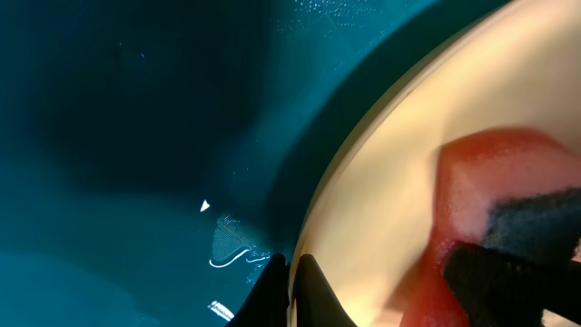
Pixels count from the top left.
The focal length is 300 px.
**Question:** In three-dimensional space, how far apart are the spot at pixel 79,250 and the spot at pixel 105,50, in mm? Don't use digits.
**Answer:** Sixty-four millimetres

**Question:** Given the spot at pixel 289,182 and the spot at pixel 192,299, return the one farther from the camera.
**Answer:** The spot at pixel 192,299

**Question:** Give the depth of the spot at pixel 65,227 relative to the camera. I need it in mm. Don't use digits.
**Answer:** Eighty-eight millimetres

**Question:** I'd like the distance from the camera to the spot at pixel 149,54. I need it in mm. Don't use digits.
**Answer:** Seventy-one millimetres

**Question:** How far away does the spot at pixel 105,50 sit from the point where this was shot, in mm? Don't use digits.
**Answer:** Sixty-nine millimetres

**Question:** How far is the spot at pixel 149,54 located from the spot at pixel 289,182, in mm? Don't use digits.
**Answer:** Fifty millimetres

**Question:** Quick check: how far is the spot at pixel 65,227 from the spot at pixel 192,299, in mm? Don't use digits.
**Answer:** Forty-nine millimetres

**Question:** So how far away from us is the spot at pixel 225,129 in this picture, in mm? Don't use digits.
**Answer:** Eighty-two millimetres

